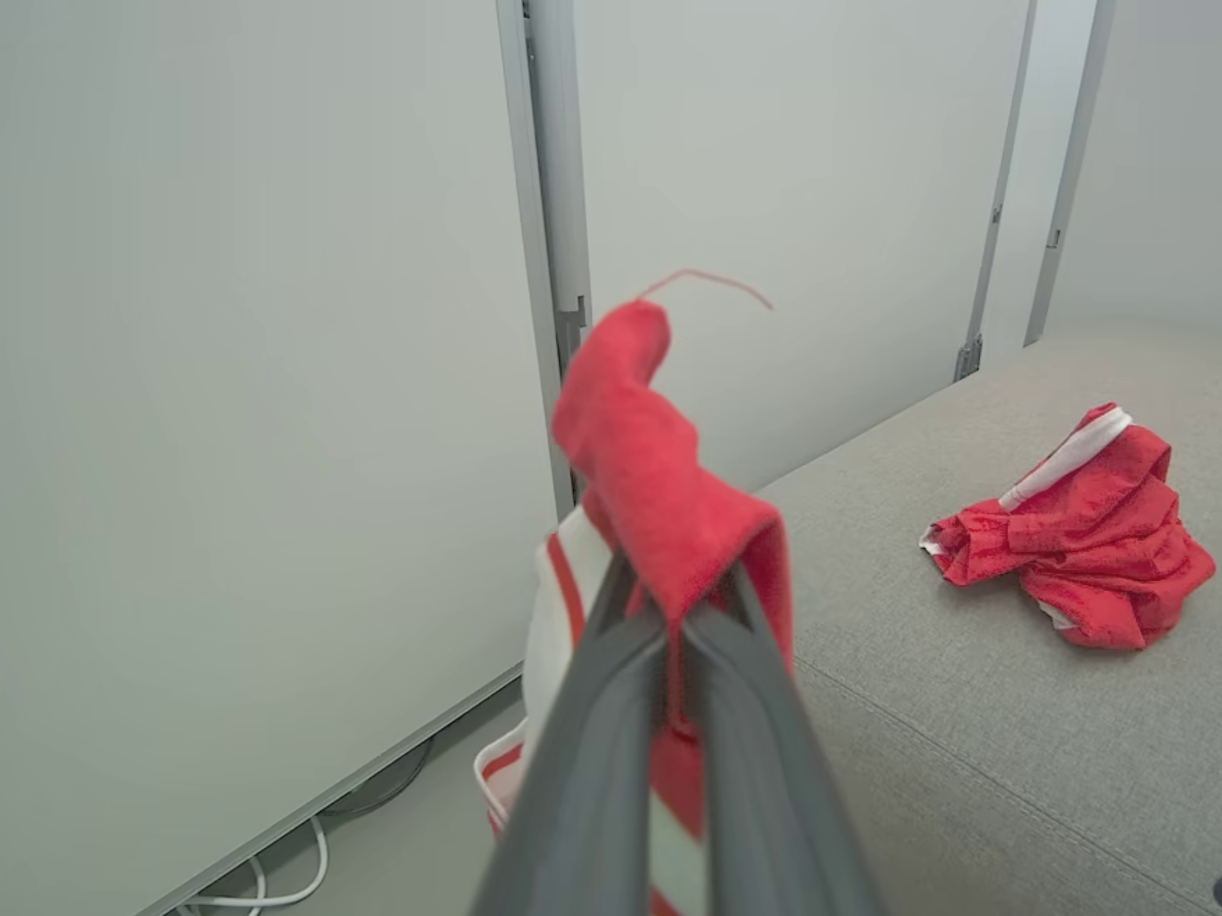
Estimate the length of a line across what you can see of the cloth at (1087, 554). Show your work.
Actual size ≈ 13.1 cm
Endpoints: (1029, 473), (1150, 641)
Size in the image = sqrt((1150 - 1029)^2 + (641 - 473)^2) = 207 px
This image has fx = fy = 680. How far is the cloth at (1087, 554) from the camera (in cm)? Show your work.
Distance from the camera = focal length * actual size / size in the image = 680 * 13.1 / 207 = 43.0 cm
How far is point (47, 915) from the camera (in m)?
0.514
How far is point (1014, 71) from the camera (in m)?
1.276
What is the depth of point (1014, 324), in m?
1.504
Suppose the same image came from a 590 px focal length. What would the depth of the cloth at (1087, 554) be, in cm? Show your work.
Distance from the camera = focal length * actual size / size in the image = 590 * 13.1 / 207 = 37.3 cm
